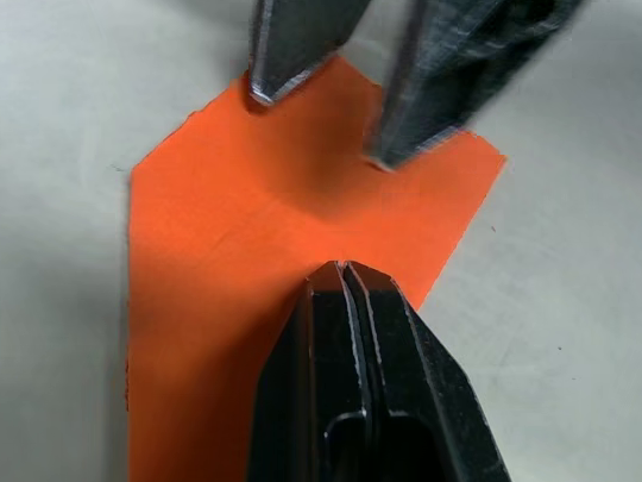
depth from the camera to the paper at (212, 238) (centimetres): 10
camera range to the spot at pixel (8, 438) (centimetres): 8
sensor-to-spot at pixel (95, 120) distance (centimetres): 11
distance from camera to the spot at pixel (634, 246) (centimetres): 12
